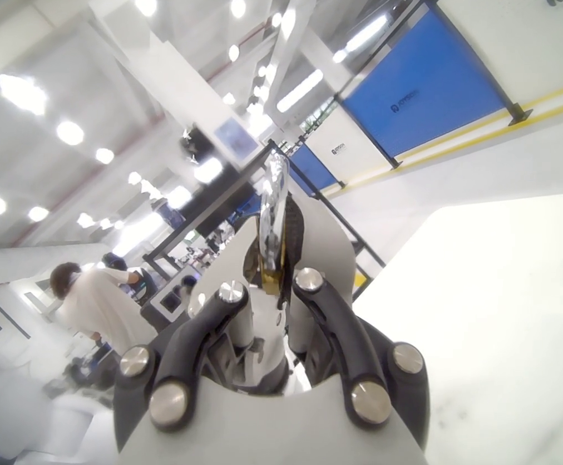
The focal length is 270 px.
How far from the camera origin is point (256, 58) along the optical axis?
17.746 ft

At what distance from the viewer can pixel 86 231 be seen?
596.9cm

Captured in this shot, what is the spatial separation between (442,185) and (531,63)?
964mm

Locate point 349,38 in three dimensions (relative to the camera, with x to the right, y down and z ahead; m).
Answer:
(1.552, -4.456, 5.843)

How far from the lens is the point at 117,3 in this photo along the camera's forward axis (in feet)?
7.485

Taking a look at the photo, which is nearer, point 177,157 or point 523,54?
point 523,54

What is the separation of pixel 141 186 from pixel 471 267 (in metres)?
6.648

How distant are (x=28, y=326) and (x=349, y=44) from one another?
27.265 ft

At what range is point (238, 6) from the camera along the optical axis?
4.023 m

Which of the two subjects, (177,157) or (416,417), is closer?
(416,417)

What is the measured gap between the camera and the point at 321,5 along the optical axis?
504.9 centimetres

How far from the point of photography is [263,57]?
18.496 feet

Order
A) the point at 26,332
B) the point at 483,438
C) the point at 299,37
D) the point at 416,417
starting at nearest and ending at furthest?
the point at 416,417, the point at 483,438, the point at 26,332, the point at 299,37

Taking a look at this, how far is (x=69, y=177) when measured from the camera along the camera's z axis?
4673 millimetres

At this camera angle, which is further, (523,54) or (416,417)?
(523,54)

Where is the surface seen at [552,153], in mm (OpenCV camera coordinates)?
(1512, -435, 1391)

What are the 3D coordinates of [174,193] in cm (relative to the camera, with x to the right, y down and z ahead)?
(-256.9, -94.1, 632.3)

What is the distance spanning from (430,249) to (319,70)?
20.673ft

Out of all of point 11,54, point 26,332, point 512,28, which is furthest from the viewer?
point 26,332

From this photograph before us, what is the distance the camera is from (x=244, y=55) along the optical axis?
17.099 feet

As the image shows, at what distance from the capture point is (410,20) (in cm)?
190.1

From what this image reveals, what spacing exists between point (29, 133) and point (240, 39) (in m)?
3.739

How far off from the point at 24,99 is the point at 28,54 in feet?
2.373
